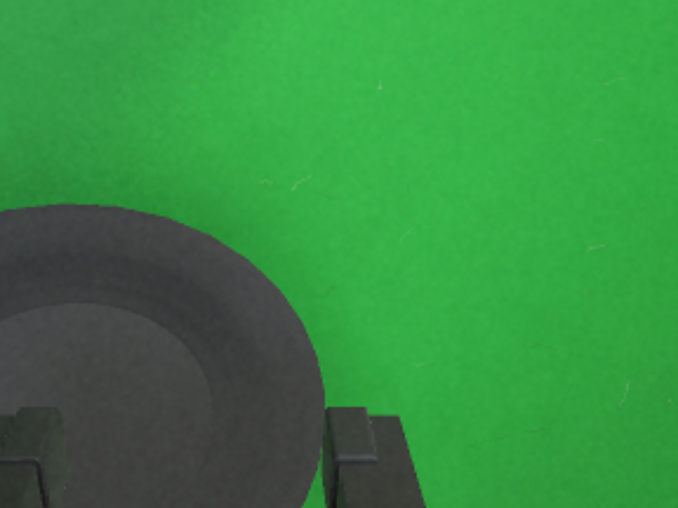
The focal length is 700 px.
Q1. Estimate how far from the lens pixel (537, 172) is. I need it in inches. Round it.
A1. about 11 in

Q2. Estimate the true distance between pixel (278, 226) and the plate at (85, 337). I need it in inches. Round it.
A2. about 3 in

Q3. Is the plate at (85, 337) less than 4.9 in out from the lens? Reply YES or NO.
A3. NO

